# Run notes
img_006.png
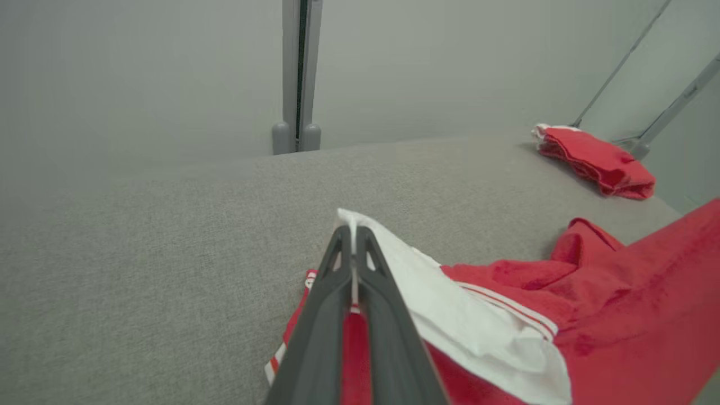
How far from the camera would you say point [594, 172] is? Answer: about 373 mm
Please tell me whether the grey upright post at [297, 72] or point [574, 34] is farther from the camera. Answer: point [574, 34]
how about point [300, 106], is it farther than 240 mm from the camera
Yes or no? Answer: yes
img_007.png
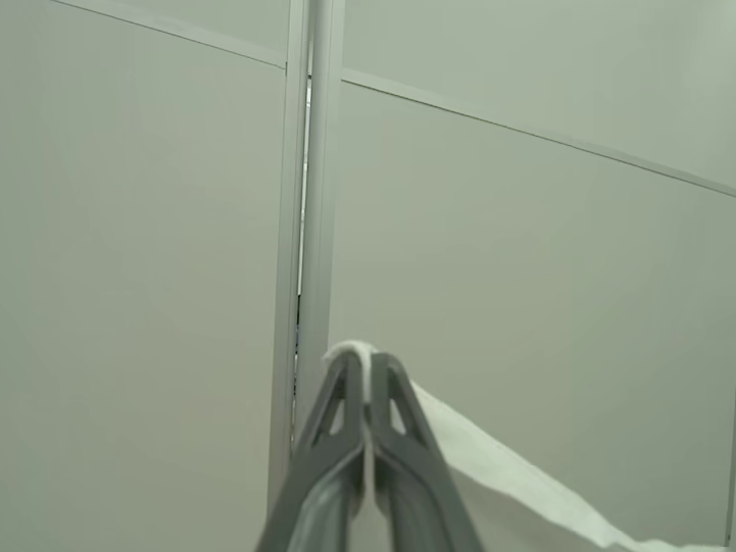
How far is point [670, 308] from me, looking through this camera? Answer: about 943 mm
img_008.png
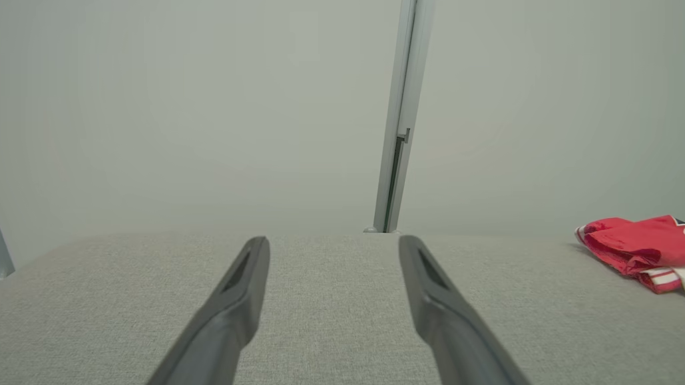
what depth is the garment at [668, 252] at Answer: about 400 mm
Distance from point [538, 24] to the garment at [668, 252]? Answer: about 544 mm
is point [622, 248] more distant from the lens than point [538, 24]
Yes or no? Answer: no
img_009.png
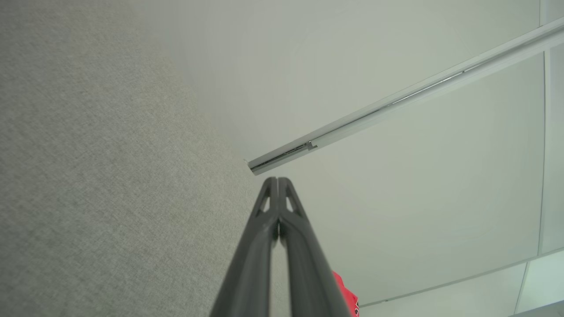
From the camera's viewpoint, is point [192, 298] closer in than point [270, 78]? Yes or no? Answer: yes
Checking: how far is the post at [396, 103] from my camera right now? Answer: about 701 mm
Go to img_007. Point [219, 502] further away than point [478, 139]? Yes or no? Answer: no
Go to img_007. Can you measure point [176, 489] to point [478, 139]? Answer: about 627 mm
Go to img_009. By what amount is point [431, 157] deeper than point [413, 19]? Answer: about 170 mm
